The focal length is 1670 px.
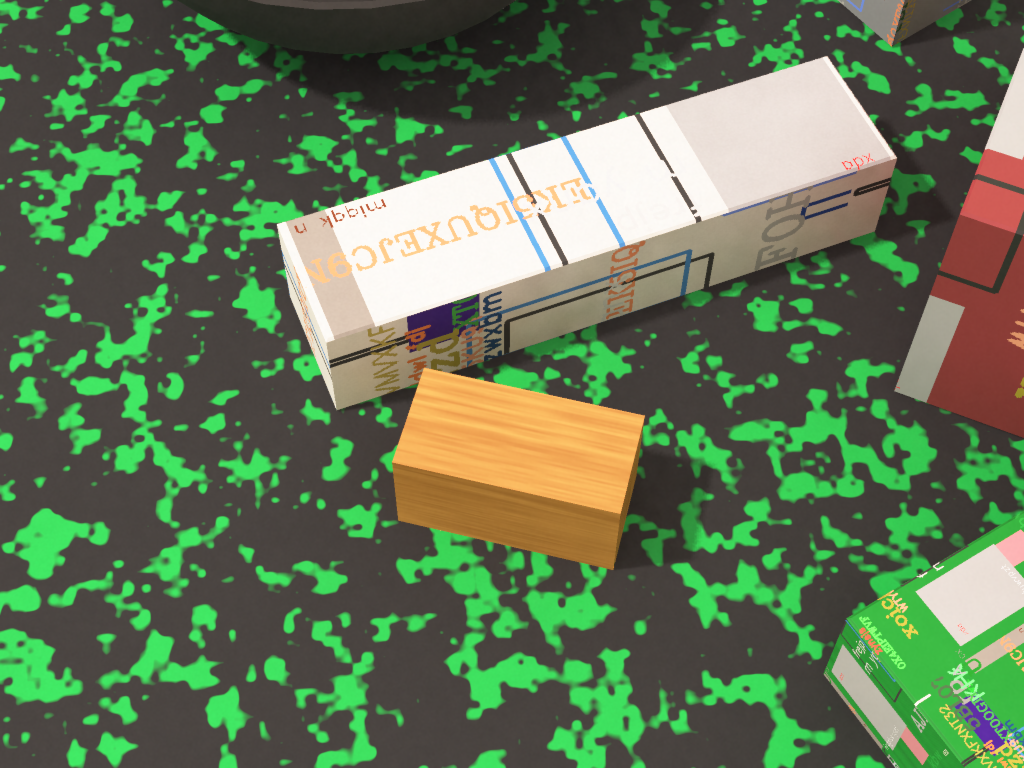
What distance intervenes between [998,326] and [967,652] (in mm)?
93

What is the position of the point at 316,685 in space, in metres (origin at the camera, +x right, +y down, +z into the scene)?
(-0.052, 0.080, 0.444)

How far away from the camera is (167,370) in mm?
498

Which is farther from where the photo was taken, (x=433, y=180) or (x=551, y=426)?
(x=433, y=180)

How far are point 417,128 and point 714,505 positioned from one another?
166 millimetres

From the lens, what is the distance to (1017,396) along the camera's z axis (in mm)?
472

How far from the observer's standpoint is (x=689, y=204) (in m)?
0.49

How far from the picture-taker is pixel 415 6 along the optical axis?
49.7 cm

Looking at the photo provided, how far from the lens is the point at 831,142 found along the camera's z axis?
1.636 ft

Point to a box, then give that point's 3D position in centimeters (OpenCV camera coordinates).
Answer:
(583, 229), at (2.1, -4.4, 48.0)

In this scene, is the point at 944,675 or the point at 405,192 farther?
the point at 405,192

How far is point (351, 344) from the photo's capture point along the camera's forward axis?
1.526ft

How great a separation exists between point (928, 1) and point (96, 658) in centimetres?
34.3

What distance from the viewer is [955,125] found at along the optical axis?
55.2cm

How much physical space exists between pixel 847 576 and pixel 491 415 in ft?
0.36

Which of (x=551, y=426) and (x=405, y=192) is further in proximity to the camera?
(x=405, y=192)

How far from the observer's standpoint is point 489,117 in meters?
0.55

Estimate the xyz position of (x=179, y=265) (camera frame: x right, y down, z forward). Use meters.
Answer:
(-0.103, -0.037, 0.519)
